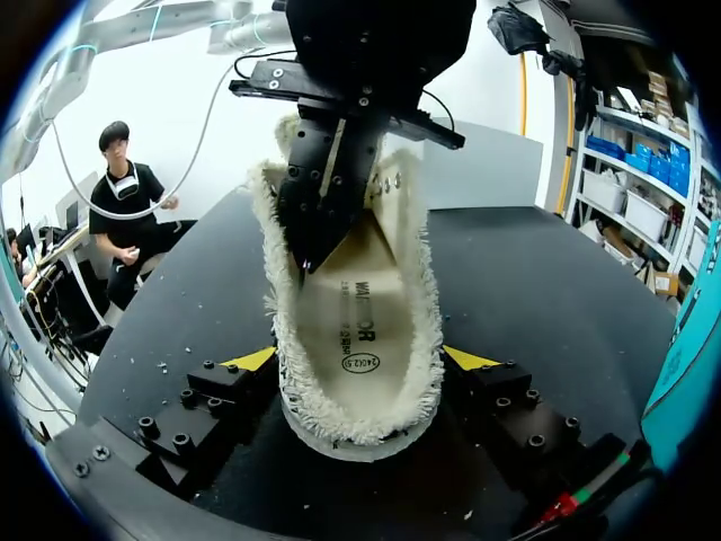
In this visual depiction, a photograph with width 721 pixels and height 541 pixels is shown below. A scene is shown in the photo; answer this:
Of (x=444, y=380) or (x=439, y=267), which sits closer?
(x=444, y=380)

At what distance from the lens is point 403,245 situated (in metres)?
0.11

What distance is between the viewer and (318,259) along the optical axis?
13.1 cm

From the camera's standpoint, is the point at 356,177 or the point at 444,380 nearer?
the point at 444,380

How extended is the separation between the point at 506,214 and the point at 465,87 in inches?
63.49

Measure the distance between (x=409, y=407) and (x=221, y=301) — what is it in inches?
6.62

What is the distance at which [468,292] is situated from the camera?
0.18m

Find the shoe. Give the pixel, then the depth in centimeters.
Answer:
[361, 337], 11.6 centimeters

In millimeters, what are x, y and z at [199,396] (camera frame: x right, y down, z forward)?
(-58, 46, 62)

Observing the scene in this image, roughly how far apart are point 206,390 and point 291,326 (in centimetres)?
4.4

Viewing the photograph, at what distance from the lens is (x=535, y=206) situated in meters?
0.40

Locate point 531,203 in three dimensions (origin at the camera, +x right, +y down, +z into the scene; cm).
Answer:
(35.0, -13.2, 38.8)

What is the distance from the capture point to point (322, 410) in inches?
2.82

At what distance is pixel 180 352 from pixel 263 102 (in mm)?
1548

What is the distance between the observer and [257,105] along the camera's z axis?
1122mm

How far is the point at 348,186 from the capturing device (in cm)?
11.7

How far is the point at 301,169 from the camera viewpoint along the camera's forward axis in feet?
0.37
